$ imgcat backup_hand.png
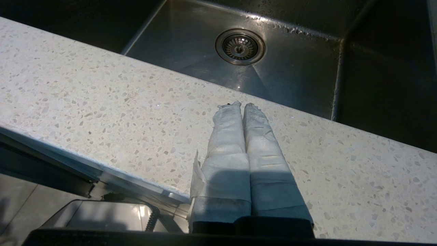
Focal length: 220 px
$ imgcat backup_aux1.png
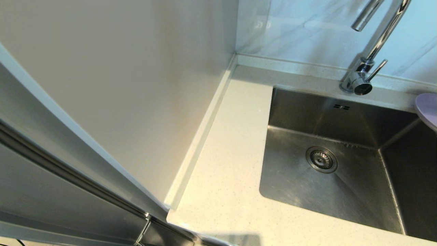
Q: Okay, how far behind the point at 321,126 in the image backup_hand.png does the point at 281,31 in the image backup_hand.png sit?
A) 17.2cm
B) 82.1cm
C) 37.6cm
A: C
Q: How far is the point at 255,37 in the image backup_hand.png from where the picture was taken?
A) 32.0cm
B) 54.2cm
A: B
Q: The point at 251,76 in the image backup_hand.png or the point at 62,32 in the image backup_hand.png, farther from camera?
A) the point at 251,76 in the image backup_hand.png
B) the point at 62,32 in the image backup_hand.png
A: A
